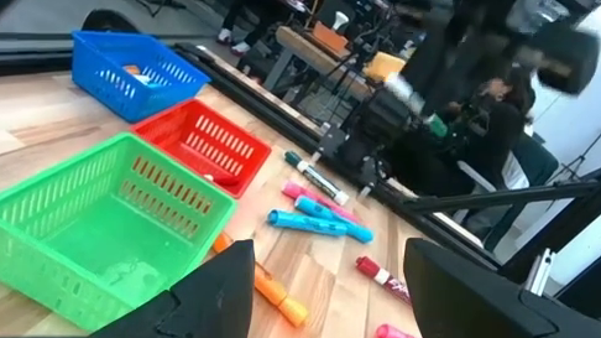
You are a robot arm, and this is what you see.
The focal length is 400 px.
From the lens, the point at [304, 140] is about 72.2 centimetres away.
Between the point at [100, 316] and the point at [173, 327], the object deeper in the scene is the point at [100, 316].
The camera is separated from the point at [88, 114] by 43.4 centimetres.
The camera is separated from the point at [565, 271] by 305.0 centimetres.
